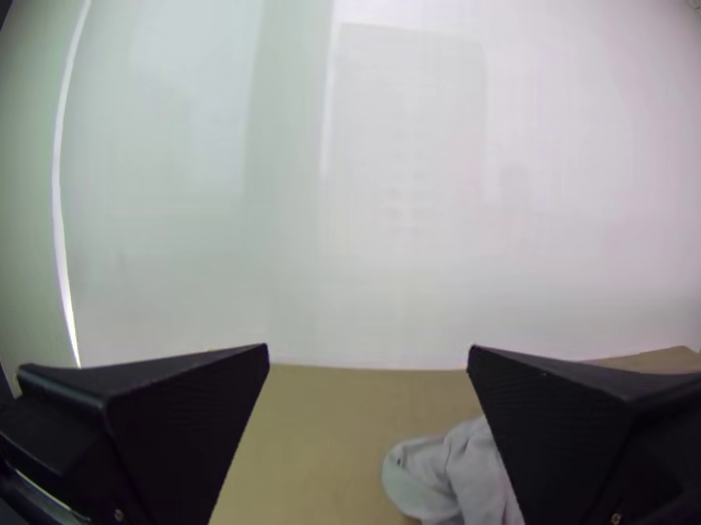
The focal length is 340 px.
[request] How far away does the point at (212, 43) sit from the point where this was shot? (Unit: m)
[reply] 0.468 m
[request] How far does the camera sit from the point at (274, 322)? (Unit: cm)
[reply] 57.4 cm
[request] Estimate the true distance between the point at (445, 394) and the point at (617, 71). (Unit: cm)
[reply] 78.4 cm
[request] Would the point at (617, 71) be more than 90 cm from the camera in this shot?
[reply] Nope
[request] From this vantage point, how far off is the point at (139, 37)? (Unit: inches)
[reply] 18.0 in
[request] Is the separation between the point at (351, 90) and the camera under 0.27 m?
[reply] Nope
